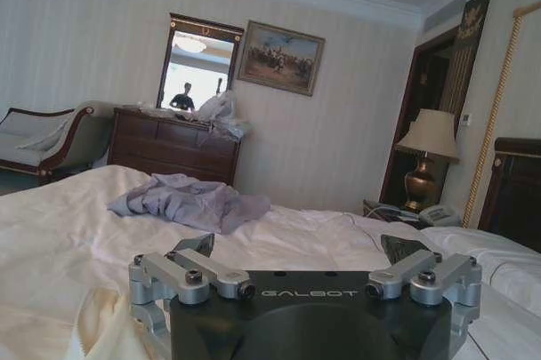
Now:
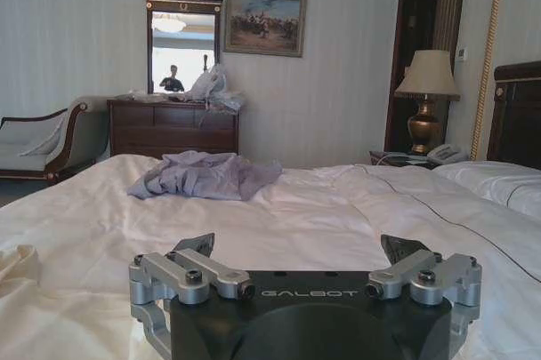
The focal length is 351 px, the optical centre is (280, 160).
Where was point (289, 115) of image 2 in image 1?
[290, 150]
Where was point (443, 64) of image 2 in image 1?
[446, 126]
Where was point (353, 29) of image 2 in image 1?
[365, 78]
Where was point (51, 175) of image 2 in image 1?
[43, 172]
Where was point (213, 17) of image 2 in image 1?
[232, 45]
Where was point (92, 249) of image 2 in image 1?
[52, 264]
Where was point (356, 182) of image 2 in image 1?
[340, 233]
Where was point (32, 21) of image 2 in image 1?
[59, 22]
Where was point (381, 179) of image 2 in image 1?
[365, 232]
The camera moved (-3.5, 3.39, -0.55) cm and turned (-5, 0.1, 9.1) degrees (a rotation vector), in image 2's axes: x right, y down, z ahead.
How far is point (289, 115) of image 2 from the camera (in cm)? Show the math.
Match in image 1: (290, 150)
Lens distortion: small
Corrected for the turn = (290, 150) rotated by (5, -0.1, -9.1) degrees = (285, 118)
Shift in x = 285 - 289 = -4 px, too small to triangulate
Depth ≈ 366.2 cm
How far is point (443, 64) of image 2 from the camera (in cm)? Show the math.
Match in image 1: (446, 126)
Lens distortion: small
Corrected for the turn = (446, 126) rotated by (5, -0.1, -9.1) degrees = (438, 69)
Shift in x = 438 - 443 = -5 px, too small to triangulate
Depth ≈ 225.9 cm
